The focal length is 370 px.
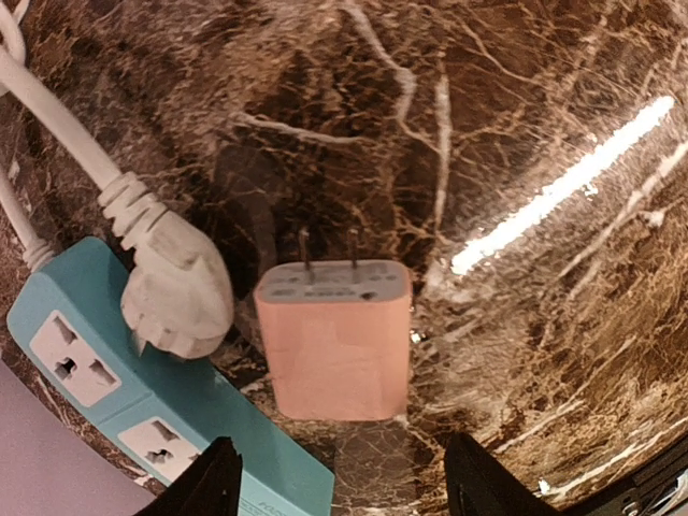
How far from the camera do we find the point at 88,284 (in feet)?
0.334

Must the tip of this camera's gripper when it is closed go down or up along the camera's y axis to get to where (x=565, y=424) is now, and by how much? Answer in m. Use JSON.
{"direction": "down", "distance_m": 0.024}

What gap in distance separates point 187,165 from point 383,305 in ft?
0.235

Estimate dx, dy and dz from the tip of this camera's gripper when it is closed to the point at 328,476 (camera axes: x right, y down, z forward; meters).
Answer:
(-0.006, 0.049, 0.062)

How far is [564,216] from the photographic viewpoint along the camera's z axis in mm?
103

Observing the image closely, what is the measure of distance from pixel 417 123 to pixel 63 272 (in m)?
0.118

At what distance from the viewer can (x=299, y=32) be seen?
0.289ft

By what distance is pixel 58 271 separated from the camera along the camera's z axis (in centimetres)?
9.5

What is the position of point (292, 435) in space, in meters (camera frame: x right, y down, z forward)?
(-0.018, 0.077, 0.149)

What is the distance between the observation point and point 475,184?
0.102 metres

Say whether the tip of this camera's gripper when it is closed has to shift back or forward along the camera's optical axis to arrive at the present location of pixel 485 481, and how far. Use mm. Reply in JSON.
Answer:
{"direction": "back", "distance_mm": 28}

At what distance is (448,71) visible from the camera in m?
0.089

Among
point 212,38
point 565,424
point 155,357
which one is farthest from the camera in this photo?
point 565,424

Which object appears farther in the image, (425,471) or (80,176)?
(425,471)

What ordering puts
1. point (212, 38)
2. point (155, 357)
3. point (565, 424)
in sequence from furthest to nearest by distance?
point (565, 424)
point (155, 357)
point (212, 38)

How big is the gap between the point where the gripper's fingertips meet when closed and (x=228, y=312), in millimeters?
52

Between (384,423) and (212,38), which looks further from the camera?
(384,423)

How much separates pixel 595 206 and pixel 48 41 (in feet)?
0.652

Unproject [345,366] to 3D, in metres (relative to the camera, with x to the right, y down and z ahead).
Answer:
(0.003, 0.029, 0.096)

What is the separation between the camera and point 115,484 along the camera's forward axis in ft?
0.655

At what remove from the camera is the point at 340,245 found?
0.368ft

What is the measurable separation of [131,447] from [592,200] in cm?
19.2

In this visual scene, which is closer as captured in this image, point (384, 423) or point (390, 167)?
point (390, 167)

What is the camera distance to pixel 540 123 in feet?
0.302

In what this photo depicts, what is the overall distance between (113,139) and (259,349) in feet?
0.296

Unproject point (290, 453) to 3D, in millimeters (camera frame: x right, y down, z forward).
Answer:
(-19, 83, 143)

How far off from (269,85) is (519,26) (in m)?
0.074
